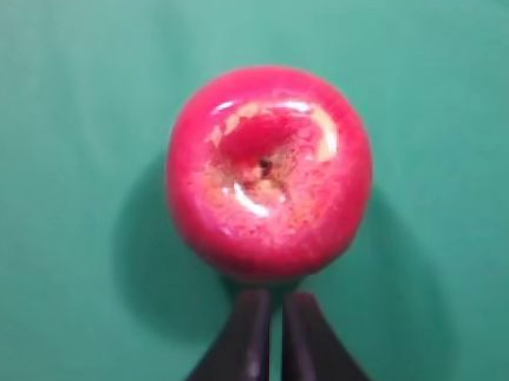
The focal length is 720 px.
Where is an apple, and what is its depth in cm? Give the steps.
Pixel: (268, 175)
Edges: (269, 66), (269, 282)
Span in pixels = 282 - 66 = 216 px
Actual span ≈ 6.1 cm
Distance from the camera = focal length * actual span / span in pixels = 720 * 6.1 / 216 = 20.3 cm
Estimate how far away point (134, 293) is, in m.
0.25
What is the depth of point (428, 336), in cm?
26.3
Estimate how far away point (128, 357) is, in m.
0.25
